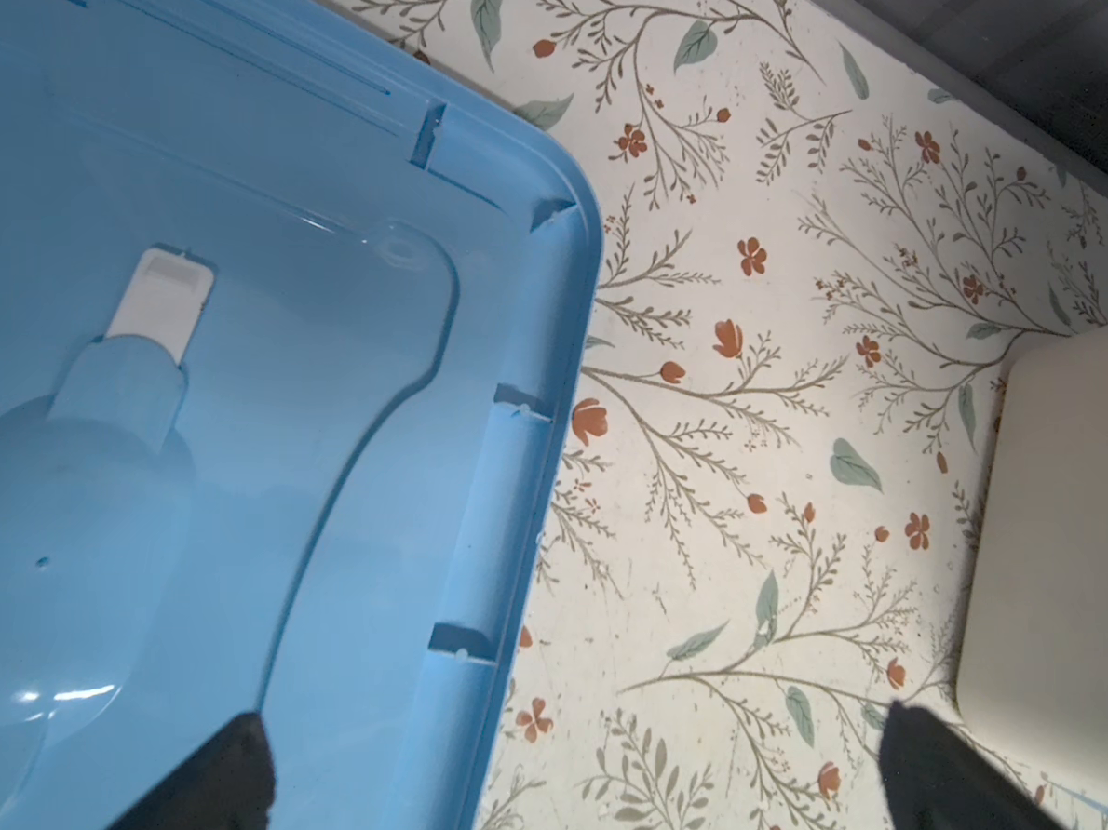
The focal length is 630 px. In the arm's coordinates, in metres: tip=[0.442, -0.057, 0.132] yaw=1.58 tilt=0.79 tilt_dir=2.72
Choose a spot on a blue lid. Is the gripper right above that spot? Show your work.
Blue lid: pixel (72, 263)
Where the gripper would land: (430, 649)
Offset right in the image ≈ -0.104 m
Offset up in the image ≈ 0.100 m
Image right, in the arm's axes = (cos(yaw), sin(yaw)) = (cos(1.58), sin(1.58)) = (-0.009, 1.000)
Image up, in the arm's axes = (-sin(yaw), cos(yaw)) = (-1.000, -0.009)
Move = offset right × image right + offset up × image up = -0.104 × (-0.009, 1.000) + 0.100 × (-1.000, -0.009) = (-0.099, -0.105) m
Goal = tip + move = (0.442, -0.057) + (-0.099, -0.105) = (0.343, -0.162) m
Distance to move = √((-0.099)² + (-0.105)²) = 0.144 m
Lined up (within 0.02 m)? 0.144 ≥ 0.02, so no
